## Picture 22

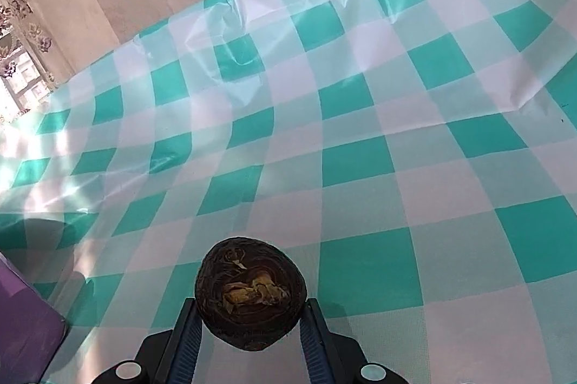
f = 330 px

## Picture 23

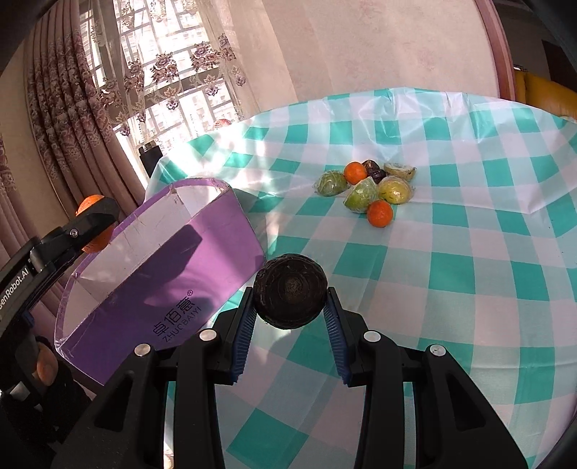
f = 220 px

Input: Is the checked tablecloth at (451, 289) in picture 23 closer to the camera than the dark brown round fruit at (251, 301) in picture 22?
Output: no
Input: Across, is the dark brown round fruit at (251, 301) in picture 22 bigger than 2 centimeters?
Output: yes
